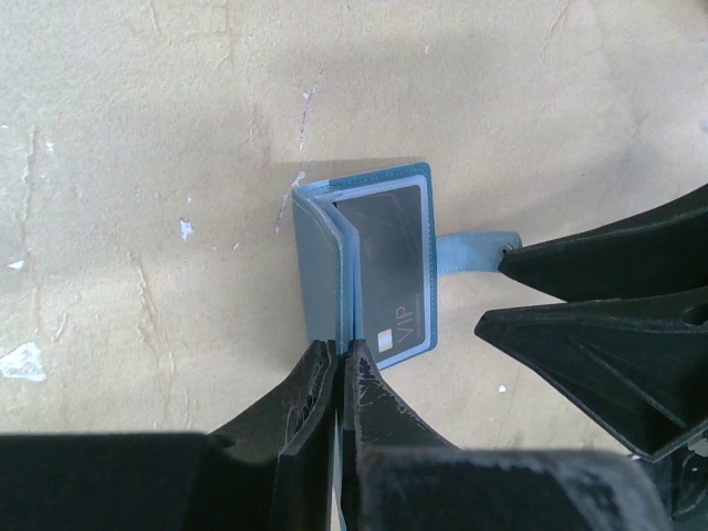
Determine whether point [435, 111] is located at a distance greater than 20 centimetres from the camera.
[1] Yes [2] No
[1]
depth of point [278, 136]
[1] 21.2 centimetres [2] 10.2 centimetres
[1]
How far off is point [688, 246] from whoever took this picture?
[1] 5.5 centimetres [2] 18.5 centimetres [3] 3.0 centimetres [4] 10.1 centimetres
[2]
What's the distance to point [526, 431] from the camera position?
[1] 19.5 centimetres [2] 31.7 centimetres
[2]
